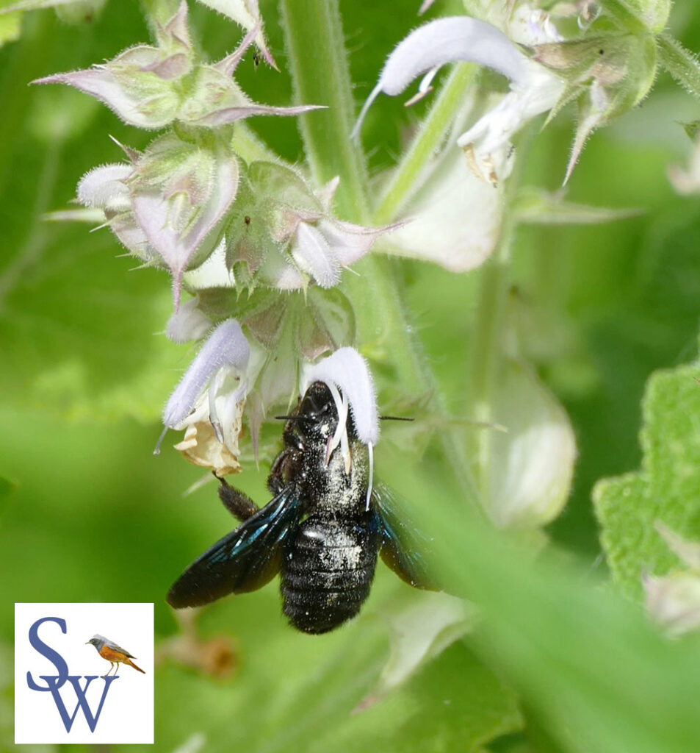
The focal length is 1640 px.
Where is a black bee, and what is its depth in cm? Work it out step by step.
Location: (310, 529)
Edges: (179, 607), (369, 463)
Span in the image = √((369 − 179)² + (607 − 463)²) = 238 px
Actual span ≈ 2.3 cm
Depth = focal length × actual span / span in the image = 1640 × 2.3 / 238 = 15.8 cm
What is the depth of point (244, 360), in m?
0.145
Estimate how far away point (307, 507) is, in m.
0.160
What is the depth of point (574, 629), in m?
0.091
